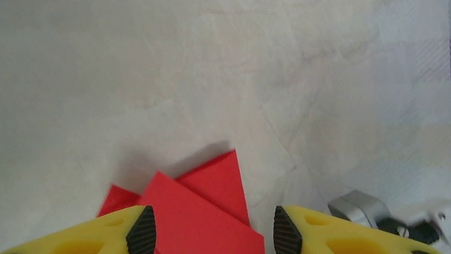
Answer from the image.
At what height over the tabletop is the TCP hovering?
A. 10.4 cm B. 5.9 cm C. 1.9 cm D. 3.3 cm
B
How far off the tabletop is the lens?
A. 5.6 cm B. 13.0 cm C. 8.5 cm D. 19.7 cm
B
